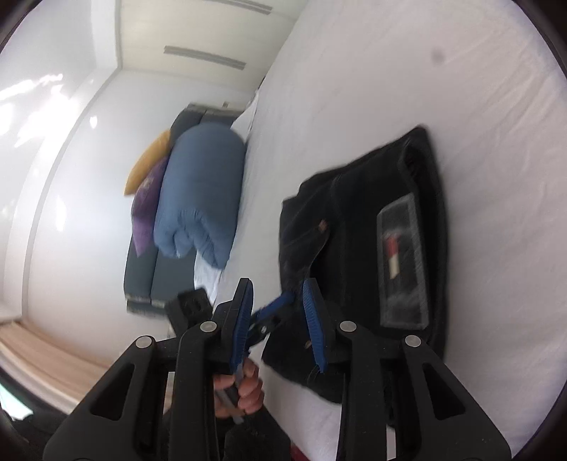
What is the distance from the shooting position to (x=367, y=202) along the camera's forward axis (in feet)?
0.729

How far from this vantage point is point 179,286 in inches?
69.66

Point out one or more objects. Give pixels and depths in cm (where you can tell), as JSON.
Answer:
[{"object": "rolled blue duvet", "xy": [201, 199]}, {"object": "jeans", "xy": [354, 231], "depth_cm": 23.5}]

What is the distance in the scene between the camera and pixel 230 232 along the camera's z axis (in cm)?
94.1

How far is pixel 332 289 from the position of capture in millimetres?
246

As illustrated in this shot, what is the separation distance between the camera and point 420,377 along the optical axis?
4.9 cm
